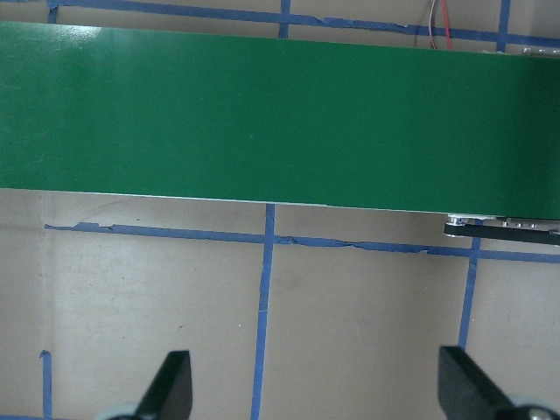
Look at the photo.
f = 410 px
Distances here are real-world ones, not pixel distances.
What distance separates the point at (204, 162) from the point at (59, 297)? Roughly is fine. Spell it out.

Twenty-five centimetres

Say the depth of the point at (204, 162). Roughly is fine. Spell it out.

Thirty-eight centimetres

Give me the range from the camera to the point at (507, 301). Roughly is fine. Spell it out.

Forty-eight centimetres

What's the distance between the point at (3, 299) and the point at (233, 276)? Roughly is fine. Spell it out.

Twenty-seven centimetres

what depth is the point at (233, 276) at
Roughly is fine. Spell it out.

Forty-seven centimetres

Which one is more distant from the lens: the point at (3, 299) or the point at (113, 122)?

The point at (3, 299)

